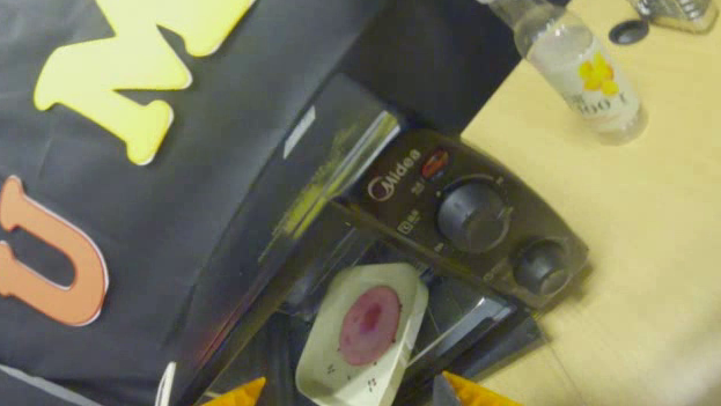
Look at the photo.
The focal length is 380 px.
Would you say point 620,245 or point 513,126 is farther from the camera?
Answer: point 513,126
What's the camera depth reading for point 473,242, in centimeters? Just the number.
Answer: 16.6
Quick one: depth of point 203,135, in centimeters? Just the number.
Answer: 50.3
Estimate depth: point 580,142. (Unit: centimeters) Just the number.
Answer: 30.8
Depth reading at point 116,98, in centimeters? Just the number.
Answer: 45.2
